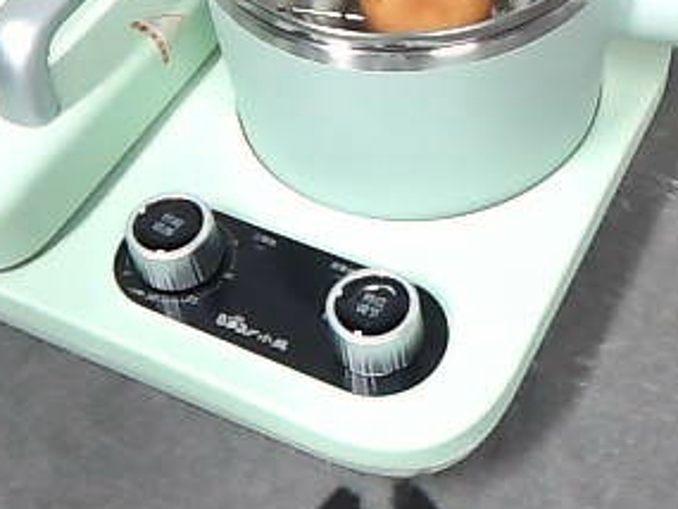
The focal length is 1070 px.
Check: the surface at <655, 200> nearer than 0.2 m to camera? Nope
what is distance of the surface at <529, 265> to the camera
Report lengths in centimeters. 39.5 cm
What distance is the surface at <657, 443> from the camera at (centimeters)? 40.6 cm
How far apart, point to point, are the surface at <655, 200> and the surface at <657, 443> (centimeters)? 12.2 cm
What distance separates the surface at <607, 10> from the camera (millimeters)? 382 mm
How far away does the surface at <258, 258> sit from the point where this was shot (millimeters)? 405 mm
